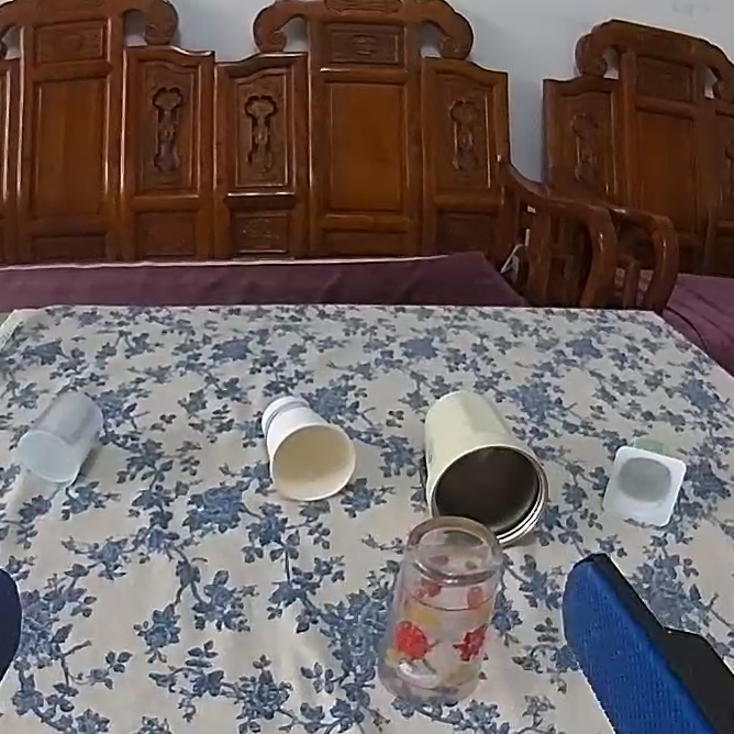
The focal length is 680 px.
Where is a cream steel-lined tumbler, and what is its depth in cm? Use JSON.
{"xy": [479, 465], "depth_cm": 50.9}
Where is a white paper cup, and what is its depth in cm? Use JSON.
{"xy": [309, 448], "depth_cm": 54.6}
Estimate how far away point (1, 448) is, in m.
0.613
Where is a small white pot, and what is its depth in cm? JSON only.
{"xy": [644, 484], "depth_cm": 51.6}
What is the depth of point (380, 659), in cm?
38.6
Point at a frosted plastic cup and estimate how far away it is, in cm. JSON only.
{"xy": [62, 437], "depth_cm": 55.9}
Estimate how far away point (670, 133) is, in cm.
149.5
